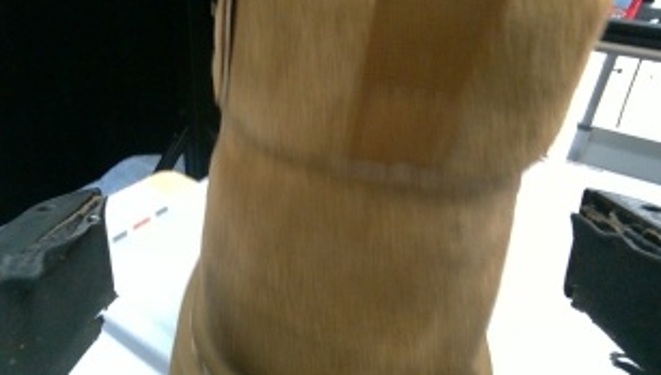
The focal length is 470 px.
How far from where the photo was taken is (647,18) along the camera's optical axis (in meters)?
1.176

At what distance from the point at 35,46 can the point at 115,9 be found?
0.882ft

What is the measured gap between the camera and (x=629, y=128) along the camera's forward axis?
1.500 metres

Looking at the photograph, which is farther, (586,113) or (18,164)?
(586,113)

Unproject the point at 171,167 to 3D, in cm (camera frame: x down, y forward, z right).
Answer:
(-6.5, 145.5, -50.8)

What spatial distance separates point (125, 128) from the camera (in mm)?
1403

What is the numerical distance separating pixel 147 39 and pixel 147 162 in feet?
1.308

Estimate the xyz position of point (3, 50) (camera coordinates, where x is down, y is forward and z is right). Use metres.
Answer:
(-0.299, 0.961, -0.716)

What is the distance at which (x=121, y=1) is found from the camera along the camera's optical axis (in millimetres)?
1214

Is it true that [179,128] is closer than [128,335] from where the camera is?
No

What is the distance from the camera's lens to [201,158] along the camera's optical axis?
1.474 m

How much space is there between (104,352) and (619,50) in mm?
904

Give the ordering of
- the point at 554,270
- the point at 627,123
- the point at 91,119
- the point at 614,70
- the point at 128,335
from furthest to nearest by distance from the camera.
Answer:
the point at 627,123 > the point at 614,70 > the point at 91,119 > the point at 554,270 > the point at 128,335

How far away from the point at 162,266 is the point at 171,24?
1.098m

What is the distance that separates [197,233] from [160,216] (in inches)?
2.15

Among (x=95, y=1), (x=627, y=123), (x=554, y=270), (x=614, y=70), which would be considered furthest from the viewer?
(x=627, y=123)

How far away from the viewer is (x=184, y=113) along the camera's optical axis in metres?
1.444

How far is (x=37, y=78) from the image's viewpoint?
106.7 centimetres

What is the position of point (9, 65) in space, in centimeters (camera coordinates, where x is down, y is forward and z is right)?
(-27.3, 98.6, -71.9)

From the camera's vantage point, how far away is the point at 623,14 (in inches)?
40.24

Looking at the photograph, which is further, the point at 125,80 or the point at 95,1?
the point at 125,80

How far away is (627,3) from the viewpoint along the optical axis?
3.316ft

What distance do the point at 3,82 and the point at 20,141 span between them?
0.149 meters
